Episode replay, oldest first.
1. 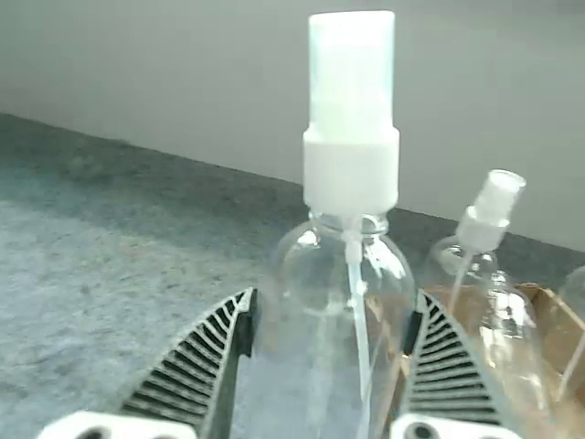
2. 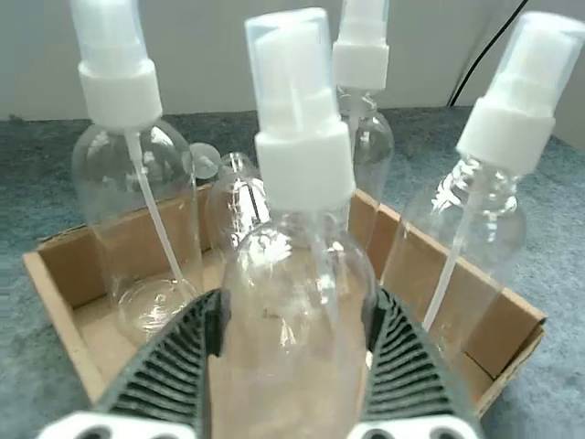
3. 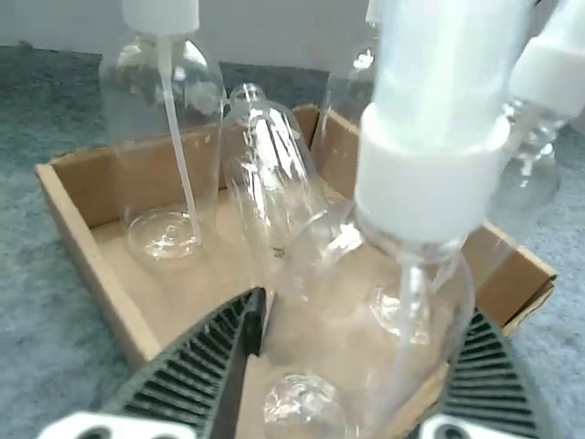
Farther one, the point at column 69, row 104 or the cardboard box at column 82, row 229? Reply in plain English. The point at column 69, row 104 is further away.
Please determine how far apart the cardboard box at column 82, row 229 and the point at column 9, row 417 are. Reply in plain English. Somewhere around 64 millimetres.
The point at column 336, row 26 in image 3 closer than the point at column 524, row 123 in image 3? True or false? False
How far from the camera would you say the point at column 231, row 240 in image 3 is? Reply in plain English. Depth: 207 millimetres.
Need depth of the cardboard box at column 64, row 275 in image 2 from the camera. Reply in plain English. It's 188 millimetres away.
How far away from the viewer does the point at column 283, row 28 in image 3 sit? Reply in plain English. It's about 374 millimetres away.
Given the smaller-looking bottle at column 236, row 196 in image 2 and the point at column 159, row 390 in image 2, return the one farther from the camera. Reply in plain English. Farther: the smaller-looking bottle at column 236, row 196 in image 2
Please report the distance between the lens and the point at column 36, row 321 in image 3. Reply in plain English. Maybe 157 millimetres.
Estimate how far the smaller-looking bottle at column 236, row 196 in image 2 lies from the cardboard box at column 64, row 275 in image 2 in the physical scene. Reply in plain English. 86 millimetres or so.
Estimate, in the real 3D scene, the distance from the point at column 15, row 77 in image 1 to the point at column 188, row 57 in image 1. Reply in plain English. Best guess: 222 millimetres.
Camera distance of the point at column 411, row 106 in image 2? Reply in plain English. Around 459 millimetres.
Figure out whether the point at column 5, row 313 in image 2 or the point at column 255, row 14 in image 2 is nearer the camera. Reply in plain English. Should be the point at column 5, row 313 in image 2.
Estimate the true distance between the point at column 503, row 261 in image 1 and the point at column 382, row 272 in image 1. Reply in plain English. About 380 millimetres apart.
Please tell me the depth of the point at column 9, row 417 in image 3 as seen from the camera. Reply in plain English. Around 130 millimetres.
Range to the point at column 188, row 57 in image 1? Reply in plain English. Looks like 443 millimetres.
